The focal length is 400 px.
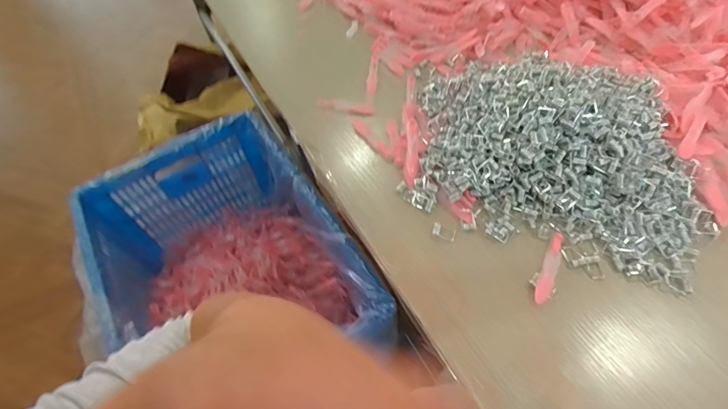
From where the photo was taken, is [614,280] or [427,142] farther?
[427,142]

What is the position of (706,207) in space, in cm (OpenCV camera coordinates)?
(34.1, 0.3, 40.1)

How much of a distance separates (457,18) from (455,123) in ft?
0.76

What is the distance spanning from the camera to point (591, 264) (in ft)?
1.26

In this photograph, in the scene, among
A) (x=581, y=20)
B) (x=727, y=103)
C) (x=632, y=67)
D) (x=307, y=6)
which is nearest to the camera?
(x=727, y=103)

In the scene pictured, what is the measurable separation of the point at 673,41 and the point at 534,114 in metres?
0.28

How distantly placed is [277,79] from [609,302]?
39.56 inches

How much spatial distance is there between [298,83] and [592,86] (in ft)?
2.88

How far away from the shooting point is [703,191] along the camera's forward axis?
0.41 metres

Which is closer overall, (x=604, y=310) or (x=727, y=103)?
(x=604, y=310)

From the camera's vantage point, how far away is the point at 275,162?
3.140 ft

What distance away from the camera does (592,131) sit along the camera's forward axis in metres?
0.41

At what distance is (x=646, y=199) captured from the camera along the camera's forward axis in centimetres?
40.0

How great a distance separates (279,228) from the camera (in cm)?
104.0

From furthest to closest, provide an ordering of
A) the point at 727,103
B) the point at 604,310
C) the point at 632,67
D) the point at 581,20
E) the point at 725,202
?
1. the point at 581,20
2. the point at 632,67
3. the point at 727,103
4. the point at 725,202
5. the point at 604,310

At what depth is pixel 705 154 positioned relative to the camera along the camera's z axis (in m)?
0.43

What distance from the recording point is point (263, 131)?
1.00m

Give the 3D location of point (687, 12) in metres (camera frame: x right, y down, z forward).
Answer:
(0.424, -0.252, 0.529)

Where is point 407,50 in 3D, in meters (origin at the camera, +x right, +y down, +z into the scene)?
(0.064, -0.226, 0.591)

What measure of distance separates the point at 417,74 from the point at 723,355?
0.44m

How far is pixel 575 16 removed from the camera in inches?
22.64

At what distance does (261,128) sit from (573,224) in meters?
0.80

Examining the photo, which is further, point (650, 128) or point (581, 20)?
point (581, 20)
